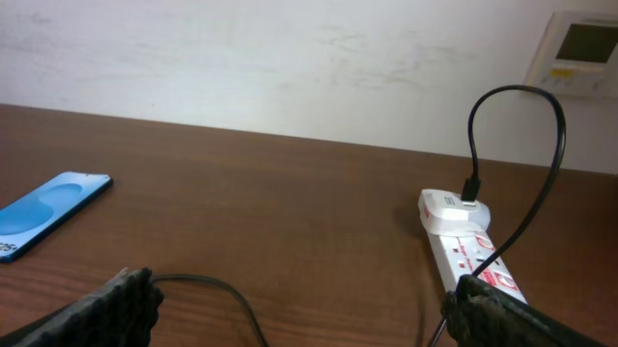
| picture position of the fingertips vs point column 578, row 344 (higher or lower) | Higher |
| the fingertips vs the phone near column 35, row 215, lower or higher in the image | Lower |
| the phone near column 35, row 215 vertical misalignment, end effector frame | Down 12 cm |
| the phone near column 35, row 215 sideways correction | Left 31 cm |
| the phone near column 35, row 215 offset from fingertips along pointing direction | 22 cm |
